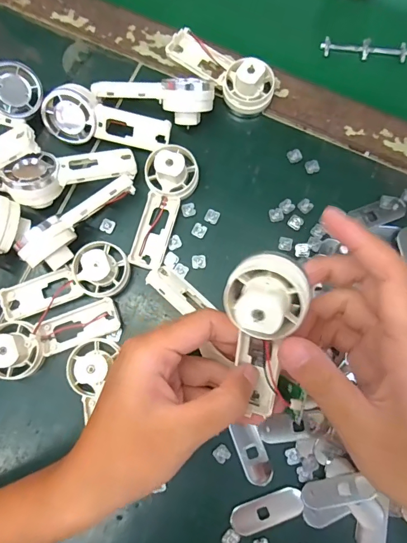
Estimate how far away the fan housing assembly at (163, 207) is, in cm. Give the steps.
Edges: (174, 144), (151, 270)
Physical span ≈ 9.3 cm
Span in the image = √((174 − 151)² + (270 − 144)²) = 128 px
Focal length ≈ 410 px
Depth = focal length × physical span ÷ span in the image = 410 × 9.3 ÷ 128 = 29.8 cm
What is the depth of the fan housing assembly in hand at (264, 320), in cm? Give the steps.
Edges: (299, 266), (248, 413)
Physical span ≈ 8.0 cm
Span in the image = √((299 − 248)² + (413 − 266)²) = 156 px
Depth = focal length × physical span ÷ span in the image = 410 × 8.0 ÷ 156 = 21.0 cm
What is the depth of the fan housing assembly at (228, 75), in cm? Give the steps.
Edges: (179, 29), (269, 105)
Physical span ≈ 9.1 cm
Span in the image = √((269 − 179)² + (105 − 29)²) = 118 px
Depth = focal length × physical span ÷ span in the image = 410 × 9.1 ÷ 118 = 31.6 cm
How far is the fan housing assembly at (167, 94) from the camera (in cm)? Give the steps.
Edges: (91, 92), (214, 92)
Physical span ≈ 9.4 cm
Span in the image = 214 − 91 = 123 px
Depth = focal length × physical span ÷ span in the image = 410 × 9.4 ÷ 123 = 31.3 cm
